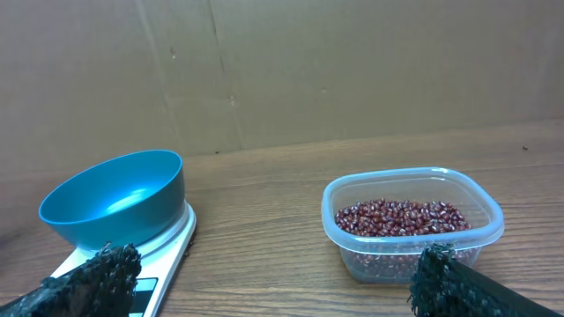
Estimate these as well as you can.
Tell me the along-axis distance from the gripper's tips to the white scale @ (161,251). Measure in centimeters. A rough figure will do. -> 19
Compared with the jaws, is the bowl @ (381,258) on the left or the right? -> right
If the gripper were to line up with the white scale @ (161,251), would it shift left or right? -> left
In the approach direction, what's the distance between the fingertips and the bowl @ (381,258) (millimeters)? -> 122
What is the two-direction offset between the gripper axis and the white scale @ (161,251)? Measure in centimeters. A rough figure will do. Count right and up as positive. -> [-14, -18]
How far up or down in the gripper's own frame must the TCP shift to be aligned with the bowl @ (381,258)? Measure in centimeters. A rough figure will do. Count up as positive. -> -12
